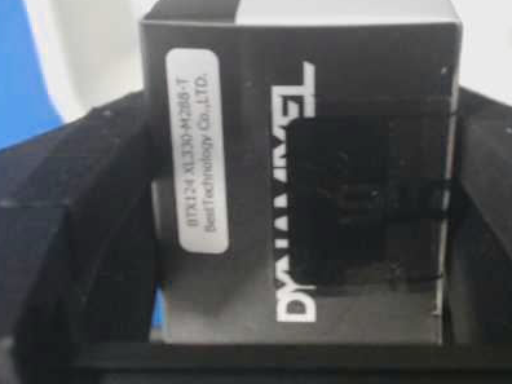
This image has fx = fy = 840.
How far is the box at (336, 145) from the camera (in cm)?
12.4
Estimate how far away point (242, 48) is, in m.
0.118
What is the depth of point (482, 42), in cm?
29.3
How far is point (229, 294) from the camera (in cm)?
13.6
